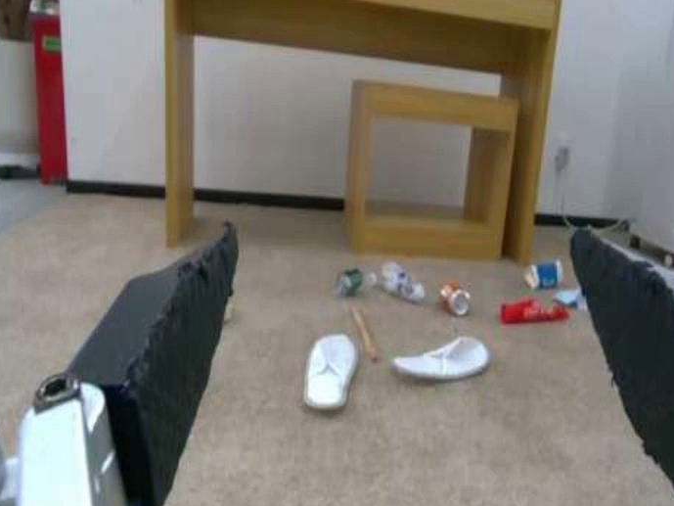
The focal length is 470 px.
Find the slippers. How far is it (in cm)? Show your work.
Pixel: (331, 372)
Opposite edges: (306, 367), (353, 376)
Apparent size = √((353 - 306)² + (376 - 367)²) = 48 px
True size ≈ 9.9 cm
Distance = focal length × true size / apparent size = 470 × 9.9 / 48 = 96.9 cm
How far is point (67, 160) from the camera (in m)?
2.040
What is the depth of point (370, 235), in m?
1.729
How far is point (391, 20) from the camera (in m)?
1.814
